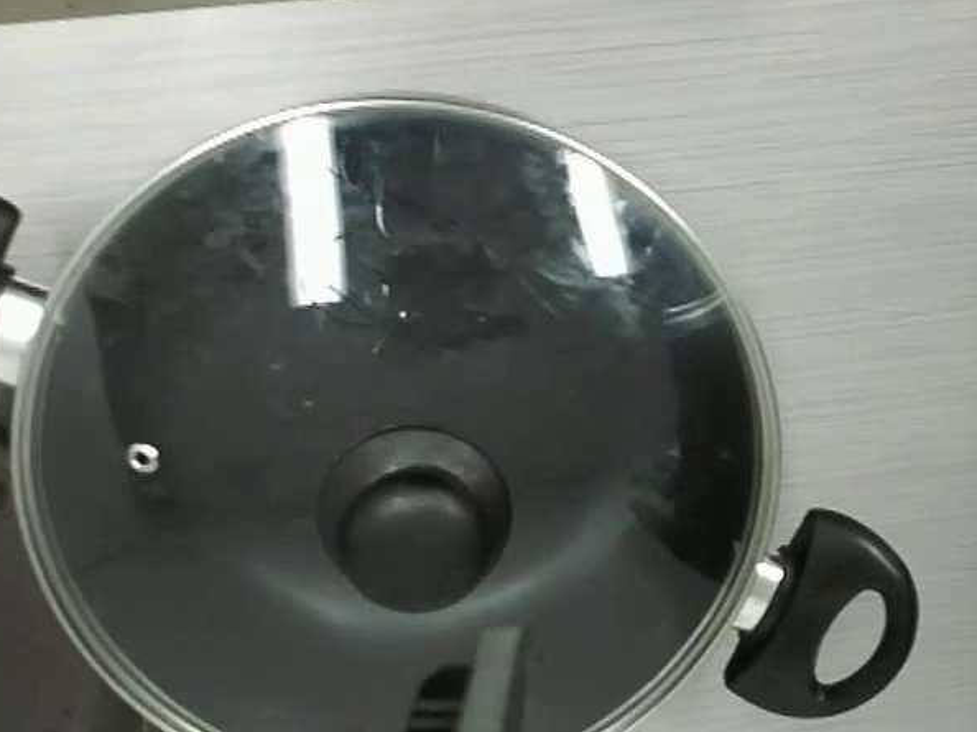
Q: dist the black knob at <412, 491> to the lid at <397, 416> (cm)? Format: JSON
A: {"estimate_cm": 3.2}
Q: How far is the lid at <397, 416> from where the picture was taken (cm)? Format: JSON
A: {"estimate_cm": 37.7}
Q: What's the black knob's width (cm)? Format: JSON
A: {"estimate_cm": 5.5}
